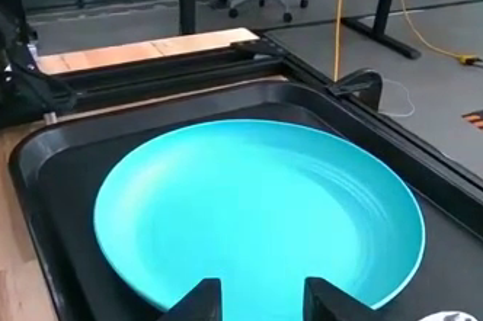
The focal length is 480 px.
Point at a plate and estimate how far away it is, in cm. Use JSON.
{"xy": [249, 202], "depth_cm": 42.1}
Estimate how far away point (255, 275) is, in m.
0.355
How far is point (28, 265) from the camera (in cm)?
36.2
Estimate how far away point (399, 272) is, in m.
0.330
